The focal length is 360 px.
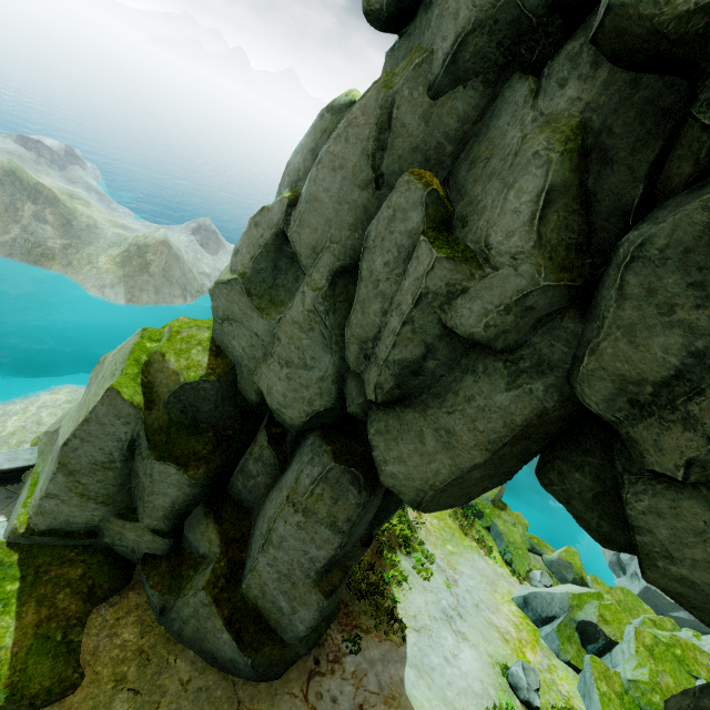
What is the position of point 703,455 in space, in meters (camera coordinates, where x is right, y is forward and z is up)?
(2.96, 3.02, -0.85)

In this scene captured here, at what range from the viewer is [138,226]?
48031mm

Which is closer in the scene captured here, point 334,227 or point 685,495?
point 685,495

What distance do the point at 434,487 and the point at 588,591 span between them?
15.7 m

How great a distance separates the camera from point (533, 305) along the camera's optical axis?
4242mm

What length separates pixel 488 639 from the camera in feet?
43.9

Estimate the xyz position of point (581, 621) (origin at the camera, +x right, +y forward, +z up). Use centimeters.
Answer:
(972, 1521, -1143)

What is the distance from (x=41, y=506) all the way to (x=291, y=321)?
8749 mm

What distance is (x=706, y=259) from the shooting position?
121 inches

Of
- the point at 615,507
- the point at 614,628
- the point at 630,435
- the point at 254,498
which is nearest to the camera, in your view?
the point at 630,435

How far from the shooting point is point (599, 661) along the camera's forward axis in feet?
43.4

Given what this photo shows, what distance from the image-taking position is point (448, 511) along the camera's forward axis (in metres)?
22.0

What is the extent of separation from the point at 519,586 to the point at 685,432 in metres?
21.3

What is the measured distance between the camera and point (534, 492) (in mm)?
45281

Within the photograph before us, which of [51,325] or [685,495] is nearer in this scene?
[685,495]

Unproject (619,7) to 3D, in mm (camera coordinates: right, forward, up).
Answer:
(2262, 3035, 2974)

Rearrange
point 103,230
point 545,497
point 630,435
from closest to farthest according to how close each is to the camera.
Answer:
1. point 630,435
2. point 103,230
3. point 545,497

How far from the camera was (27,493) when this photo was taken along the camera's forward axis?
10.2 metres

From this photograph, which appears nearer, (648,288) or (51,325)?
(648,288)

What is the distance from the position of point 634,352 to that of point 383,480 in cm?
489

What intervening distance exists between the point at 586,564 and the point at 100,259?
5950cm

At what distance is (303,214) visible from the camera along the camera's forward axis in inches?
252

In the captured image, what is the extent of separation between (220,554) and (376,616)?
5779 millimetres
